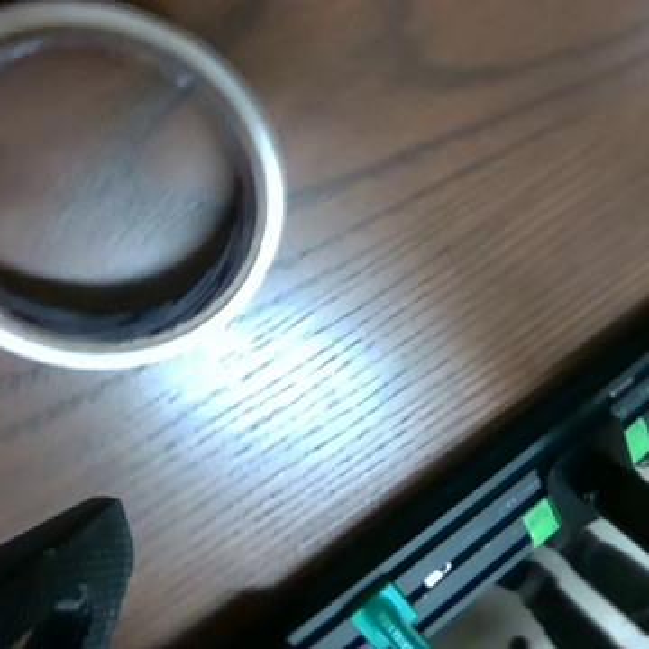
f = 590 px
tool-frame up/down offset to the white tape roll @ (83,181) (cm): 3.7 up
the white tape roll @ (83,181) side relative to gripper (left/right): left
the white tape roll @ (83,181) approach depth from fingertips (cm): 9.3
